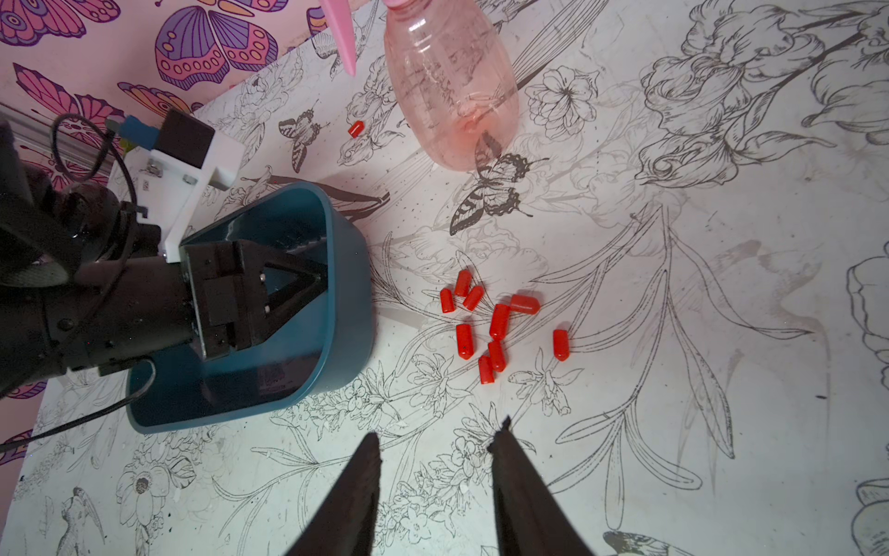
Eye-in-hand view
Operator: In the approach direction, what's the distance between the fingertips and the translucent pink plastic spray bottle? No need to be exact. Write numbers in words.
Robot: Seventeen centimetres
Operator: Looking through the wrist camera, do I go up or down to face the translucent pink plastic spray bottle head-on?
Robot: Up
